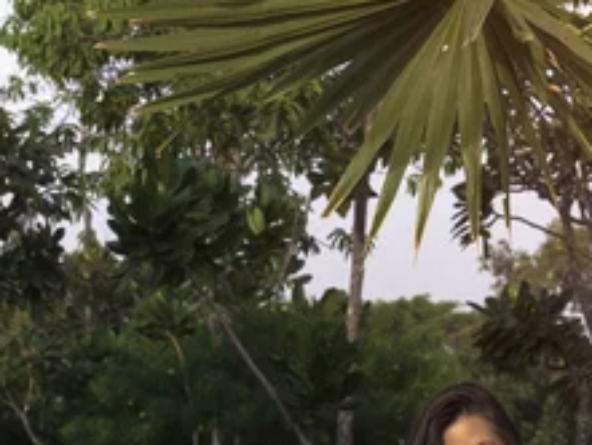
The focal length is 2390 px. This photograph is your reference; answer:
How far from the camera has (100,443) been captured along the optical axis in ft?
113

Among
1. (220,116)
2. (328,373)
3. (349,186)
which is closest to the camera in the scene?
(349,186)

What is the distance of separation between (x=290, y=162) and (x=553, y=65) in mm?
25499

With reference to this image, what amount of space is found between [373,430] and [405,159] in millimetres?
23882

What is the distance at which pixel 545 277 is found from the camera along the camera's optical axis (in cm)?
5277

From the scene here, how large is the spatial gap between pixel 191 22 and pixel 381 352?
81.8ft

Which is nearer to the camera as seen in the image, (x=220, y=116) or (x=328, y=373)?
(x=328, y=373)

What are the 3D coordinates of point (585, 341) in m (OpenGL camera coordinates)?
(3.65, -1.50, -30.04)

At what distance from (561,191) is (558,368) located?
3256 mm

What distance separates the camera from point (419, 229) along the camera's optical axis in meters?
9.46

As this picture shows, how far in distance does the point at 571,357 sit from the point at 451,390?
22369mm

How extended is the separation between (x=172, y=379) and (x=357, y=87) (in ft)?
76.8

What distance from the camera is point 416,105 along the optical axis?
989 centimetres

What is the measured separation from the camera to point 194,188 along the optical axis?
90.6 feet

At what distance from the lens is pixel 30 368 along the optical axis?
1509 inches

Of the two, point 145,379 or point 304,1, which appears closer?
point 304,1

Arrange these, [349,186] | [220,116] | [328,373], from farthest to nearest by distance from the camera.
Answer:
[220,116], [328,373], [349,186]

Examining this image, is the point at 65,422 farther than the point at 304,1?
Yes

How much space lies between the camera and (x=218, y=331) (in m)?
32.3

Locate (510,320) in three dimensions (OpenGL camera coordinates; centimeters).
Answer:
(265, -121, -2952)

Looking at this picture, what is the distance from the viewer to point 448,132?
9735 millimetres

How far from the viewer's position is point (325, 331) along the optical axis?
29.0 meters

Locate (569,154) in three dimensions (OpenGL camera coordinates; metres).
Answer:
(3.06, 0.77, -26.71)
